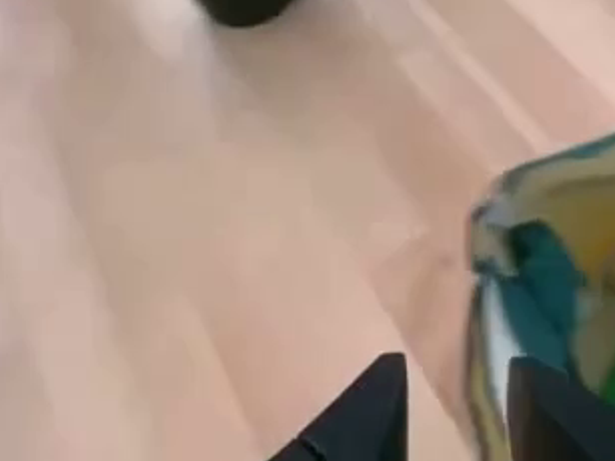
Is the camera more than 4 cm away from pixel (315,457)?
Yes.
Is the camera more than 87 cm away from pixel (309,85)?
No.
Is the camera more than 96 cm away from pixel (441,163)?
No.
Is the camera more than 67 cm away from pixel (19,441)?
No.
